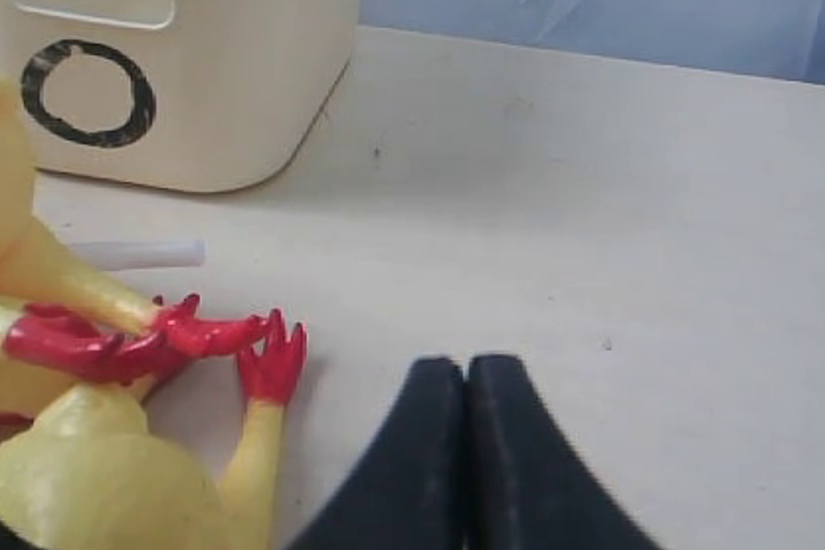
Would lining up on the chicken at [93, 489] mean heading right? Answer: No
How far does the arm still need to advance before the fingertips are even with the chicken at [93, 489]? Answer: 9.6 cm
